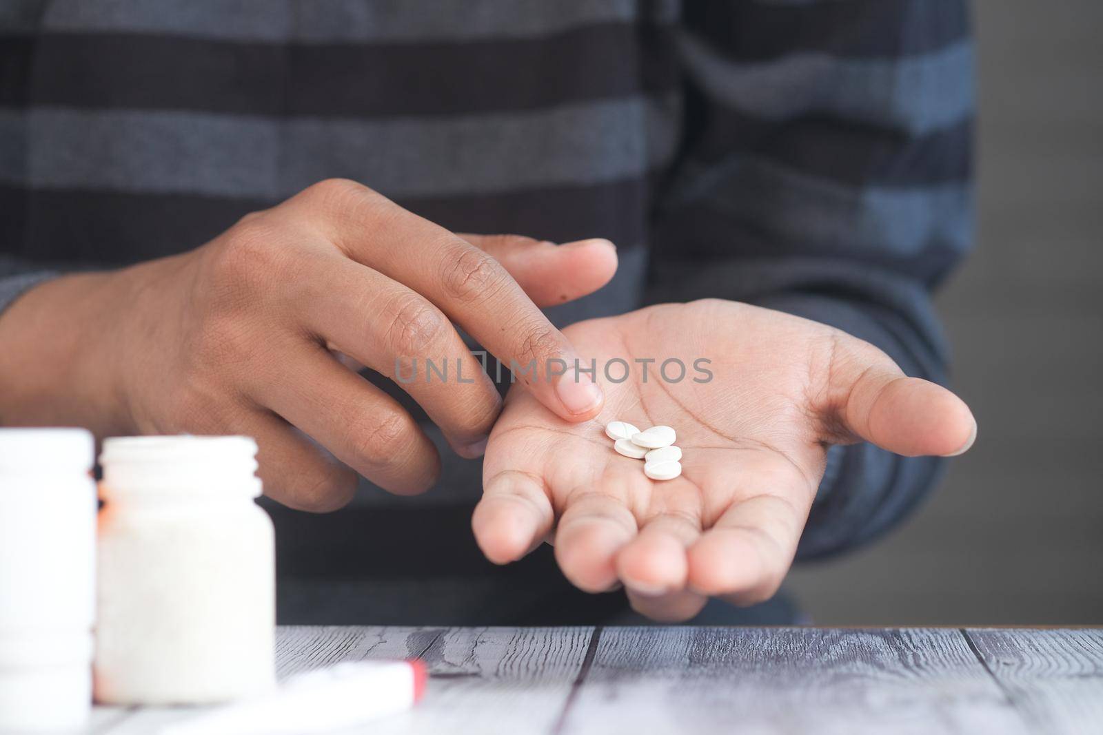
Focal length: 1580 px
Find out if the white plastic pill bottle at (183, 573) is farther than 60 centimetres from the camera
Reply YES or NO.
NO

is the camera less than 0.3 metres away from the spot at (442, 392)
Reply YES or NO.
NO

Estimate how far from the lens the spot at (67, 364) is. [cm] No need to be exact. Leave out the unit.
67

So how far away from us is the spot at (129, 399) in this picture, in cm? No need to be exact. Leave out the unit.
64

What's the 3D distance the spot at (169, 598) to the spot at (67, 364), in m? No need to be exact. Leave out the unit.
0.23

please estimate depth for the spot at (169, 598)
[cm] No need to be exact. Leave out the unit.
47

